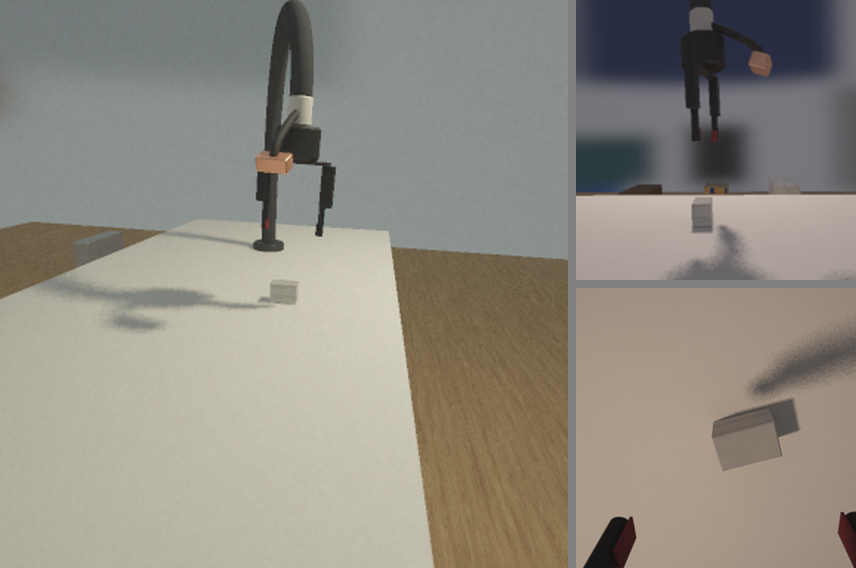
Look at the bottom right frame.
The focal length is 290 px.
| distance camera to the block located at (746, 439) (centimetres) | 23.1 |
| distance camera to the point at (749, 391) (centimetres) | 25.7 |
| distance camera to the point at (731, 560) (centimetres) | 32.5 |
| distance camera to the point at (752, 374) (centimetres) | 25.1 |
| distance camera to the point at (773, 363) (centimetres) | 24.7 |
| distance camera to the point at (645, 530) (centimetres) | 31.2 |
